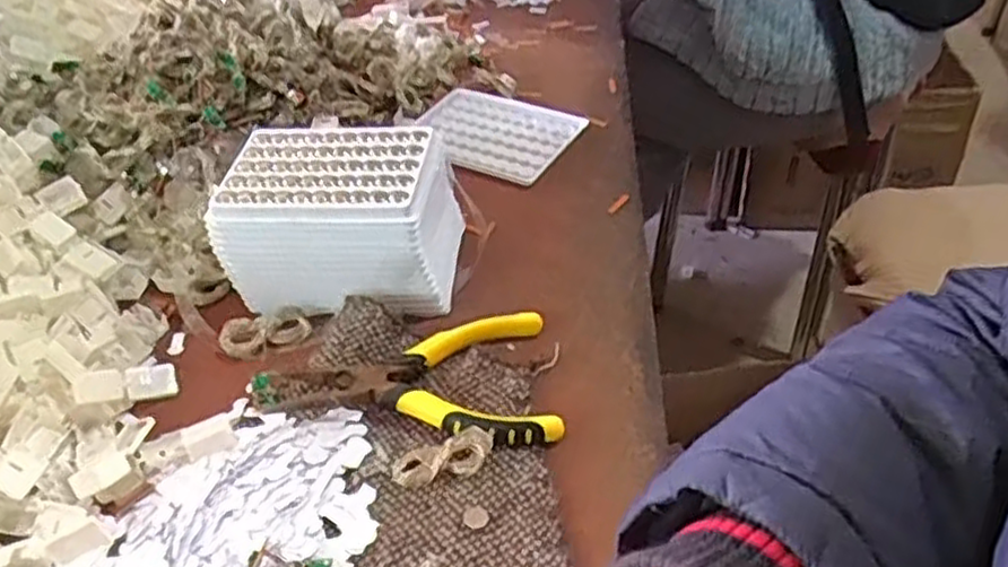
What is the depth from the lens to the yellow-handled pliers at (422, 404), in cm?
44.7
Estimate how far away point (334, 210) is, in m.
0.481
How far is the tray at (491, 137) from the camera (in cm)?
64.9
